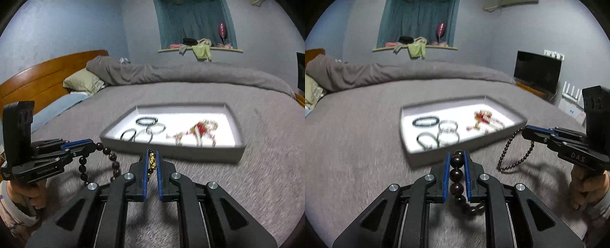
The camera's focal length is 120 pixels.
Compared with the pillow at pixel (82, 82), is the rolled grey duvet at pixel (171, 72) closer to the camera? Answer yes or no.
Yes
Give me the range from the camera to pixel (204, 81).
It's 64.7 cm away.
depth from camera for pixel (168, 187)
Maybe 7.0 cm.
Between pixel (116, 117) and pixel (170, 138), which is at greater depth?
Pixel (116, 117) is more distant.
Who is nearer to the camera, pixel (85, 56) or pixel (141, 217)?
Pixel (141, 217).
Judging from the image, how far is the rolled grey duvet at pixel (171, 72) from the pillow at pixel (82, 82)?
Just about 84.0 cm.
